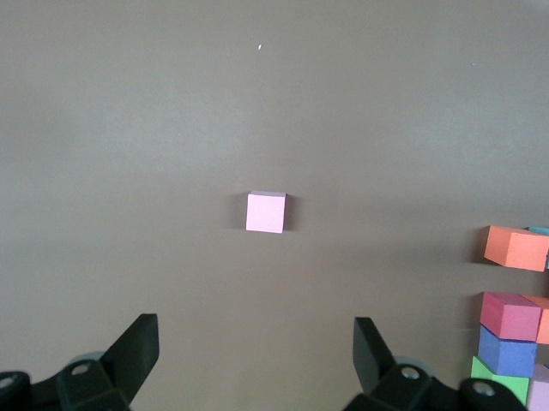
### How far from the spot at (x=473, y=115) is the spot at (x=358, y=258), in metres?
0.316 metres.

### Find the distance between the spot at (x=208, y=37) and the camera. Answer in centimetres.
57.3 centimetres.

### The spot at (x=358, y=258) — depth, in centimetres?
61.0 centimetres.

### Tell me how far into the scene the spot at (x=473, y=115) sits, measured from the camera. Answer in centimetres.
56.6 centimetres.

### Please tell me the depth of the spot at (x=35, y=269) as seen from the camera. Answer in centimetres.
64.7 centimetres.

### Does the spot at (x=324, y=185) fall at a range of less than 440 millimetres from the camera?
No.

